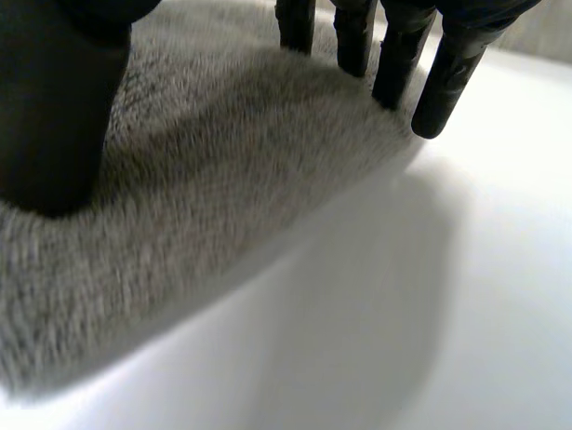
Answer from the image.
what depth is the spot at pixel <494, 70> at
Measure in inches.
The camera is 15.5 inches from the spot at pixel <494, 70>.
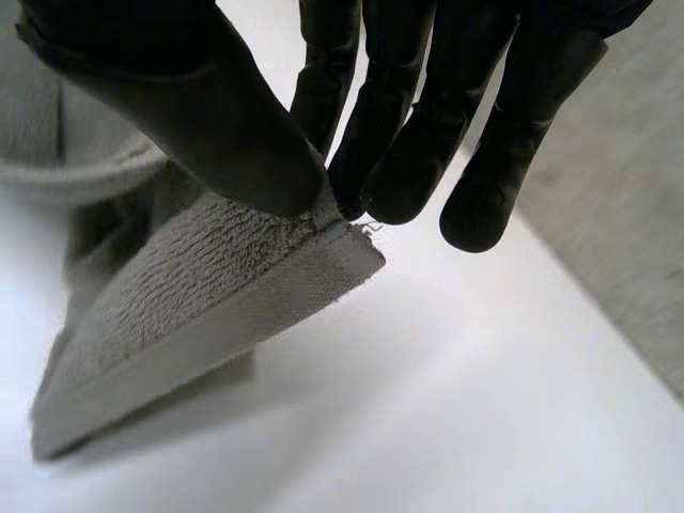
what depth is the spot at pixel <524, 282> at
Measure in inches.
The camera is 21.7 inches from the spot at pixel <524, 282>.
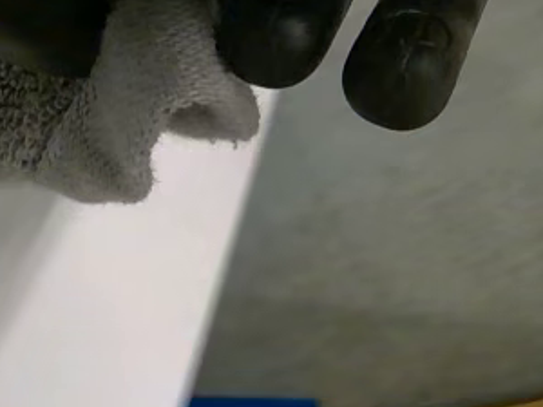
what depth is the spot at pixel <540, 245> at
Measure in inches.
The camera is 31.6 inches from the spot at pixel <540, 245>.
